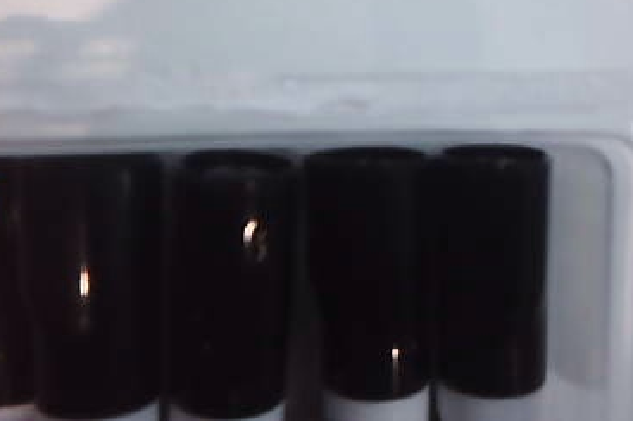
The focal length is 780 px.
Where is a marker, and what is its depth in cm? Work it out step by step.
Position in the image: (359, 190)
Endpoints: (324, 366), (428, 364)
Span in pixels = sqrt((428 - 324)^2 + (366 - 364)^2) = 104 px
True span ≈ 1.4 cm
Depth = focal length * true span / span in pixels = 780 * 1.4 / 104 = 10.5 cm
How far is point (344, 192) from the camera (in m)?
0.10
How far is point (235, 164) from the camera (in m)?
0.10
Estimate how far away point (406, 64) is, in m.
0.12
